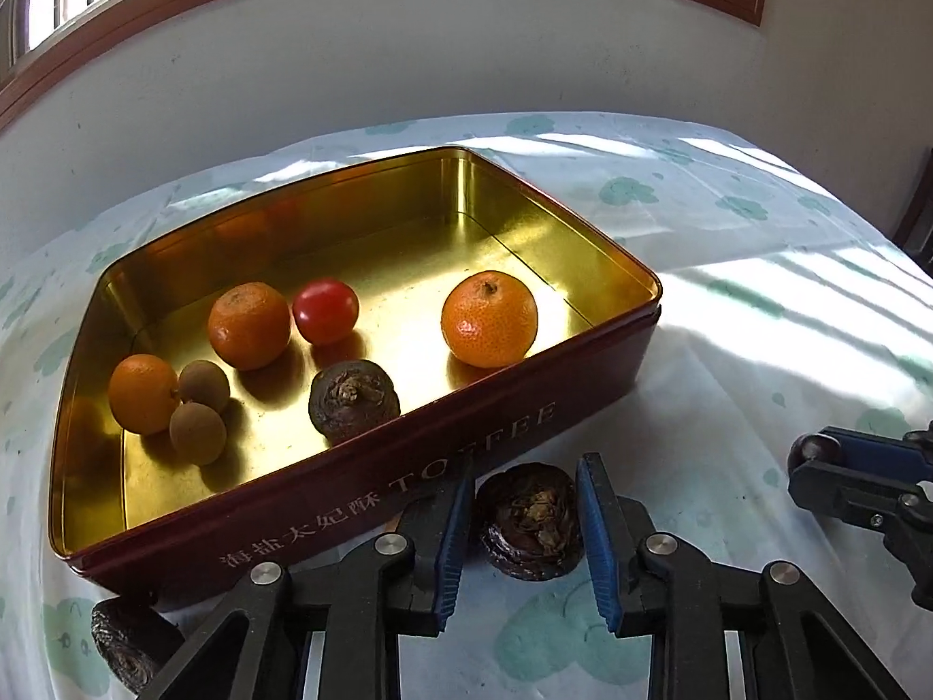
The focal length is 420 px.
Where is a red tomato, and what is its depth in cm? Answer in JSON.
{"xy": [326, 308], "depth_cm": 16.4}
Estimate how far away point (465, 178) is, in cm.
24.3
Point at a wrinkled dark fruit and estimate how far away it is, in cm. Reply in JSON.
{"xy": [527, 529], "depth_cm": 11.2}
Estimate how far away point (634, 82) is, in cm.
57.8
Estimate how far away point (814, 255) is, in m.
0.29
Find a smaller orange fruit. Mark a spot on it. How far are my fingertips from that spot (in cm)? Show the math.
Where the fingertips would meet: at (520, 464), depth ~ 13.1 cm
Smaller orange fruit: at (489, 316), depth ~ 15.7 cm
Forward = object depth - fingertip depth = 15.7 - 13.1 = 2.6 cm
Right of the fingertips ~ -1.2 cm
Down from the fingertips ~ -4.9 cm
Distance = sqrt(forward**2 + right**2 + down**2) = sqrt(2.6**2 + (-1.2)**2 + (-4.9)**2) = 5.7 cm
